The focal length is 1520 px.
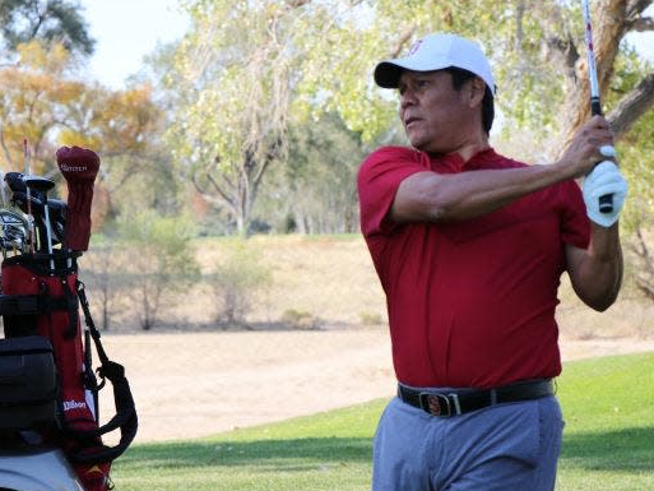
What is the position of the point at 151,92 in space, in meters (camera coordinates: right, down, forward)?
(-7.11, -6.18, 61.40)

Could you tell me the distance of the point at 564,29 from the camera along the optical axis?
17344mm

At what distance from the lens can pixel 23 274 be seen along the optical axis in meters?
4.45

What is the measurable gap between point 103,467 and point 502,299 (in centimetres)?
145

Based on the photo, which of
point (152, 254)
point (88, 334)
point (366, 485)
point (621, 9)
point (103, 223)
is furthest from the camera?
point (103, 223)

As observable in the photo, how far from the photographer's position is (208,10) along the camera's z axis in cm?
1925

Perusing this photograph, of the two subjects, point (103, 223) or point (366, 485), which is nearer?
point (366, 485)

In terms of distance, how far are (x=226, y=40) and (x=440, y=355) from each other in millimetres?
15710

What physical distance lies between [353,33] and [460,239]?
14.7 metres

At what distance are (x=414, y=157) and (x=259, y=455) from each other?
10224 millimetres

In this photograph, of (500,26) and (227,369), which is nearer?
(500,26)

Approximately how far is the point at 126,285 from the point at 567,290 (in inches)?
618

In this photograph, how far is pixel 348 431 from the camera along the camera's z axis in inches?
705

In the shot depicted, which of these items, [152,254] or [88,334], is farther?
[152,254]

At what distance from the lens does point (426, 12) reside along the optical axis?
17470 millimetres

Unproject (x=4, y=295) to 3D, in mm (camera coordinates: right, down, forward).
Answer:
(-939, 145, 4436)

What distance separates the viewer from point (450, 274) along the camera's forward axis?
12.5ft

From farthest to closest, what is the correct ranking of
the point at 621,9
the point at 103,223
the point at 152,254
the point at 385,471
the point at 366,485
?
1. the point at 103,223
2. the point at 152,254
3. the point at 621,9
4. the point at 366,485
5. the point at 385,471

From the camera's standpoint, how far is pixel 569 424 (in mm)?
16547

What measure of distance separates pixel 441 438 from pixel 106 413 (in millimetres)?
19396

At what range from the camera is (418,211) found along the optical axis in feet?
12.4

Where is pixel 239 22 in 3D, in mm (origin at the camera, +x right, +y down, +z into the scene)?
(-1100, -2791, 18972)

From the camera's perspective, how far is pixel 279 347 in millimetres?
37417
